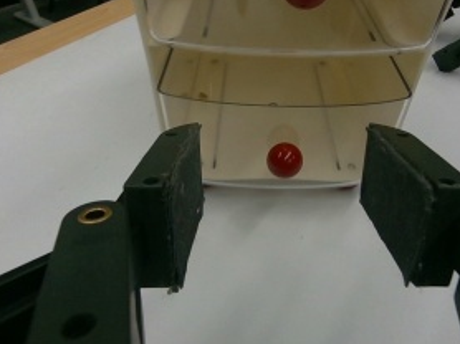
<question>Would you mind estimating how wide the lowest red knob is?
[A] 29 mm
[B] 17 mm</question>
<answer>[B]</answer>
